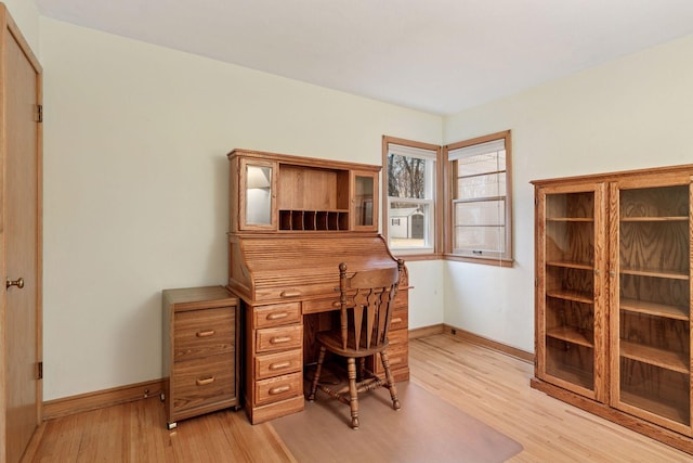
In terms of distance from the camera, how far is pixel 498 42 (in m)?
2.45

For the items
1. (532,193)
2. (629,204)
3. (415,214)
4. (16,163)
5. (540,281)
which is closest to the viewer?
(16,163)

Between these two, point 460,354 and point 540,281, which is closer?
point 540,281

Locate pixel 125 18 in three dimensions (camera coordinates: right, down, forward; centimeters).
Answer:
(-142, -136, 222)

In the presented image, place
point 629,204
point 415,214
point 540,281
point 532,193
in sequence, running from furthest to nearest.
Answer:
point 415,214
point 532,193
point 540,281
point 629,204

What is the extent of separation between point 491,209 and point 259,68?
2617mm

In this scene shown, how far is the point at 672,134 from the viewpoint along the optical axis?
7.91 ft

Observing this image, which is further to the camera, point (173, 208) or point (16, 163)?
point (173, 208)

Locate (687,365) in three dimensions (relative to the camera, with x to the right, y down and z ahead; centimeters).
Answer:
(200, 79, 204)

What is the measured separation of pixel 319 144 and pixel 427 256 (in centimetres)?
176

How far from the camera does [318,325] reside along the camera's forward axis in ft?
10.1

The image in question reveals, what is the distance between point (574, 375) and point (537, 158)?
185 centimetres

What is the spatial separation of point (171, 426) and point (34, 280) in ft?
3.97

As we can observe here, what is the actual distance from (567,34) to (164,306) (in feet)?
11.0

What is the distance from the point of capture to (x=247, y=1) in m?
2.03

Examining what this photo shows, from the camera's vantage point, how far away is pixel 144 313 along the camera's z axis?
2.51 metres

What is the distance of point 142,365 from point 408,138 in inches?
128

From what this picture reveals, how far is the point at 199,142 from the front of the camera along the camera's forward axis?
8.85 feet

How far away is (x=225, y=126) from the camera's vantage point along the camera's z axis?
280 centimetres

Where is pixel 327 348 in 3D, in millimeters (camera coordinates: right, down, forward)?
(-130, 801, 2383)

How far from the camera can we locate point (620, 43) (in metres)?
2.46

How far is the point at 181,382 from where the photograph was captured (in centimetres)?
216

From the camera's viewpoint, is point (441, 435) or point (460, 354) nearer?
point (441, 435)
